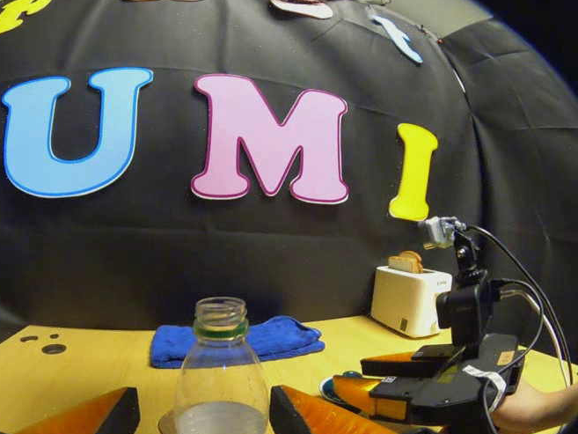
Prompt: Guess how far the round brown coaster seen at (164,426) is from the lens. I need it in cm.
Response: 23.2 cm

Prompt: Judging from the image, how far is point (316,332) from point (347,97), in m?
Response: 0.627 m

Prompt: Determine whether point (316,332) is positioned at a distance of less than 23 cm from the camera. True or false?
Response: False

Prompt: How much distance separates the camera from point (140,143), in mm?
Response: 475 mm

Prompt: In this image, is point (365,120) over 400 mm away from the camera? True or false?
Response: True

